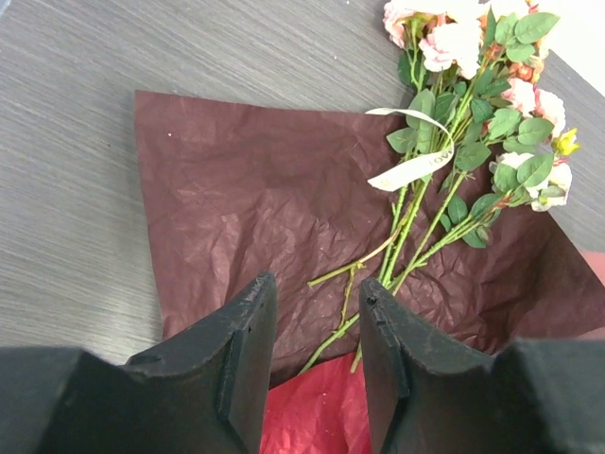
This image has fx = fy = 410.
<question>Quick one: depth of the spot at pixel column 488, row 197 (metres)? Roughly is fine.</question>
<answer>0.52 m</answer>
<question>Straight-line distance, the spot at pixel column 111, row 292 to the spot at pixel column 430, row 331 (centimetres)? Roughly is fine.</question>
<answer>35 cm</answer>
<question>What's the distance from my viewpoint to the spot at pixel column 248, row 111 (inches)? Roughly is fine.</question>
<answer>17 in</answer>
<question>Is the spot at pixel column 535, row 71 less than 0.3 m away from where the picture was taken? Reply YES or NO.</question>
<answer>NO</answer>
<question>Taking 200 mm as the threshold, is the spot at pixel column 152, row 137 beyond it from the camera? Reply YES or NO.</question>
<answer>YES</answer>
